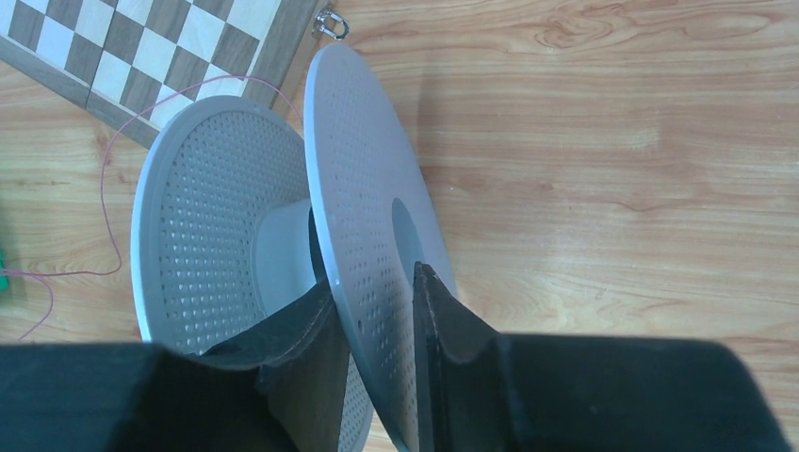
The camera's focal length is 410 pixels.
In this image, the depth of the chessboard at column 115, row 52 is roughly 304mm.
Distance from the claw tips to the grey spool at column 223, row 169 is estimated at 78mm.
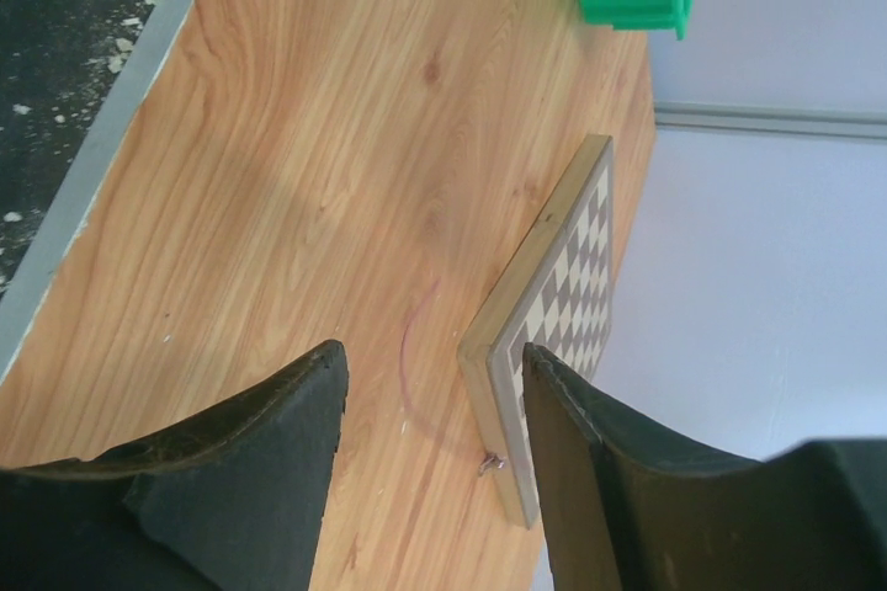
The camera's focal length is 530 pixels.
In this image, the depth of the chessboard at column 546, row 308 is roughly 425mm.
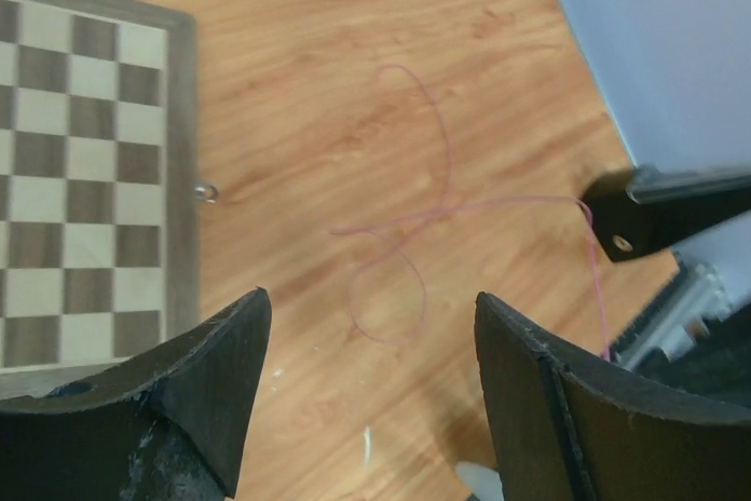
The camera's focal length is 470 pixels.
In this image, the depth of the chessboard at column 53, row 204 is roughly 309mm.
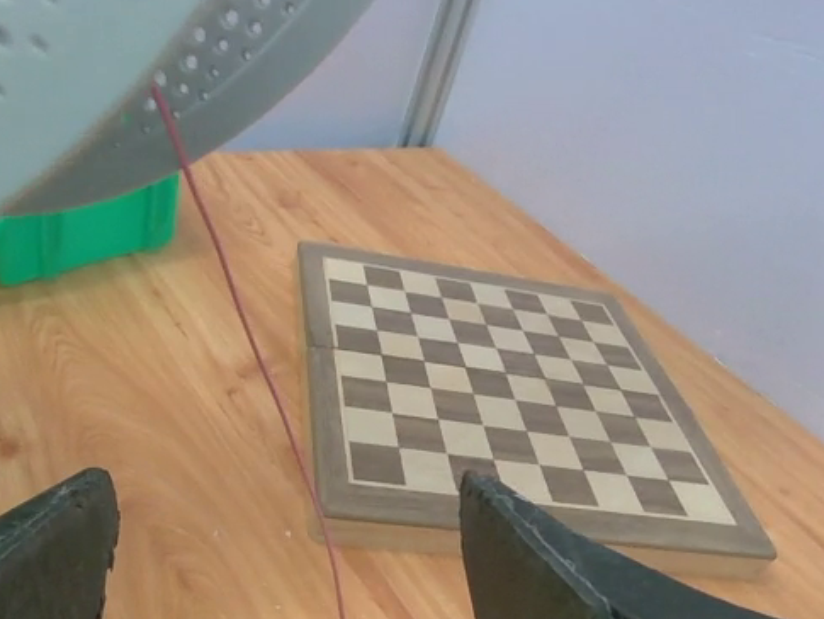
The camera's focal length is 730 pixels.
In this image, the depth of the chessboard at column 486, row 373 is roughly 513mm.
